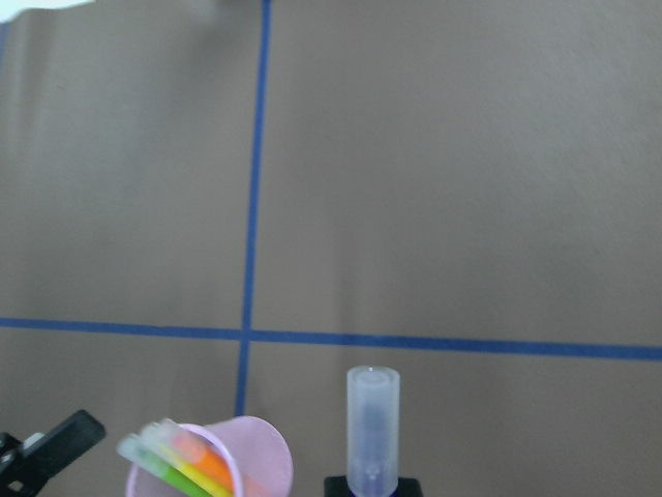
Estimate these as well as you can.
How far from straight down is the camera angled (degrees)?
21 degrees
